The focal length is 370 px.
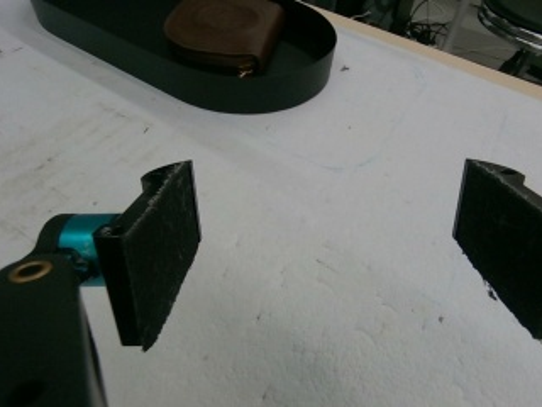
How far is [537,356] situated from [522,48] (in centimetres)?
89.6

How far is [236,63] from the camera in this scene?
28.1 centimetres

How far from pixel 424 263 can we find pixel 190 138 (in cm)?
16.4

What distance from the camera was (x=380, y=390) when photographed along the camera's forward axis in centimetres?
14.8

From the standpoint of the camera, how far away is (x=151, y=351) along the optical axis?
0.513ft

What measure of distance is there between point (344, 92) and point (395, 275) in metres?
0.17

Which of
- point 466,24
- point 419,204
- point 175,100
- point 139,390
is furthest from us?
point 466,24

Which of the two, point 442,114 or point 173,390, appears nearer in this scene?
point 173,390

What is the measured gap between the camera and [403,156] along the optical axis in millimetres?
247

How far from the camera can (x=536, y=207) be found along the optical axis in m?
0.08

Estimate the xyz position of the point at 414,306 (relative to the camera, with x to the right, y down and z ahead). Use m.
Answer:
(0.069, 0.050, 0.173)

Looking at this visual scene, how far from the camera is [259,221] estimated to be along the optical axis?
20.4 cm

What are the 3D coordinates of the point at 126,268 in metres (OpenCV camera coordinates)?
(-0.028, 0.013, 0.073)

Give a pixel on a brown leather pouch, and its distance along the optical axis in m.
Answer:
(224, 29), 0.295 m

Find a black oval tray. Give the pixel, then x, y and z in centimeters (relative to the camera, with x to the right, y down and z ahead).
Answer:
(278,83), at (0.6, -8.3, 25.6)

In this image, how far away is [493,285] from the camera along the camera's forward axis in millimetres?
91

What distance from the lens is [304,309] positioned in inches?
6.72

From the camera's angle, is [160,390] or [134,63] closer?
[160,390]

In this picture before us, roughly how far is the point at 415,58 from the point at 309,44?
0.344 feet
